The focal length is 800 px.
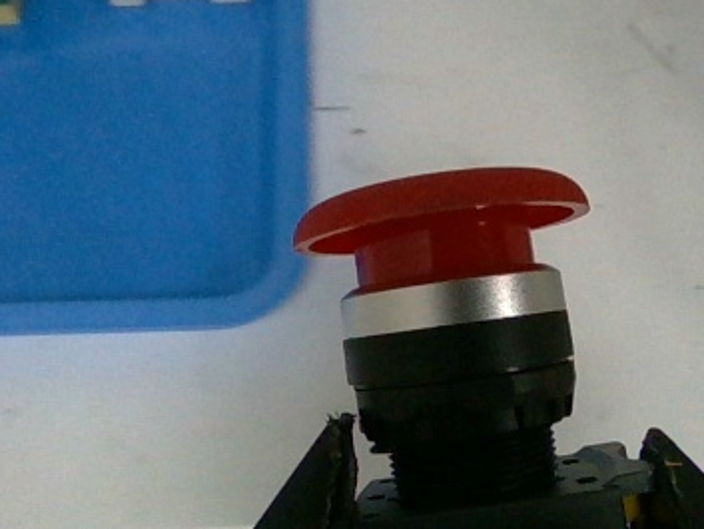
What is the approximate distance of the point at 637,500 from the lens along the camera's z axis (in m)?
0.08

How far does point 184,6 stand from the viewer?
43.6cm

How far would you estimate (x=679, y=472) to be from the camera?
82mm

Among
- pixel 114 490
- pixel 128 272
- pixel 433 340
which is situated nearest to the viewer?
pixel 433 340

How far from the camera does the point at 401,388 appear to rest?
0.289 feet

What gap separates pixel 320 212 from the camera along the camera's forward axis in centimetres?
9.2

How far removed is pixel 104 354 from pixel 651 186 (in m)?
0.27

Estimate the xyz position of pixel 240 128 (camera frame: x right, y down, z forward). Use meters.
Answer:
(-0.055, -0.067, 0.400)

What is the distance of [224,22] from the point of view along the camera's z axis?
431mm

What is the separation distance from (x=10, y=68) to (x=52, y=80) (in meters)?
0.02

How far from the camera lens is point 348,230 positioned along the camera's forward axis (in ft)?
0.29

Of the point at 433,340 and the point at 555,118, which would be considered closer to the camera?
the point at 433,340

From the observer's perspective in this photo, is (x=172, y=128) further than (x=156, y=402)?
Yes

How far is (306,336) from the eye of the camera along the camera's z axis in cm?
35.2

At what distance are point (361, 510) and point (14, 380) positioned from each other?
0.29 metres

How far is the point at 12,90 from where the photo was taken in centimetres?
40.6

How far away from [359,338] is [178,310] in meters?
0.24

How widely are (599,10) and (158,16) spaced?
0.25 metres

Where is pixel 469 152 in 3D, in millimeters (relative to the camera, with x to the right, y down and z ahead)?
(60, -57, 400)

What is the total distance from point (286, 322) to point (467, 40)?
0.19 metres

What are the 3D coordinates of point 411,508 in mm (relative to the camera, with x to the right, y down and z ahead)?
(7, 27, 88)

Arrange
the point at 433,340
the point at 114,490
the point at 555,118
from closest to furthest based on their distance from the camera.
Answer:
the point at 433,340, the point at 114,490, the point at 555,118

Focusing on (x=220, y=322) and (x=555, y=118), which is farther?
(x=555, y=118)
